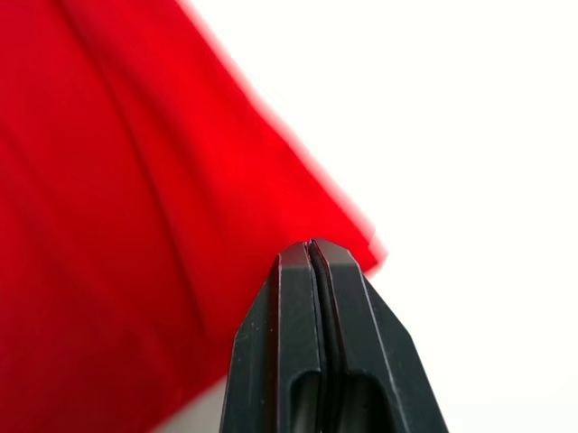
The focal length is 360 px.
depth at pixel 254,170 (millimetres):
115
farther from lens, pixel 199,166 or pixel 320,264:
pixel 199,166
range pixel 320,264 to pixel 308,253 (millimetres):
8
